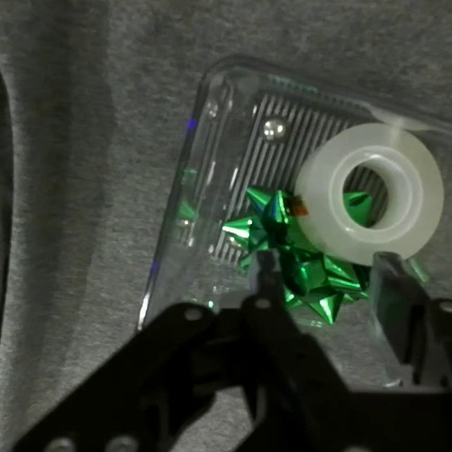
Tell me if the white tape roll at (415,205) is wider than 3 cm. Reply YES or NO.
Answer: YES
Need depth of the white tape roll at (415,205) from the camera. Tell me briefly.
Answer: Roughly 18.2 cm from the viewpoint.
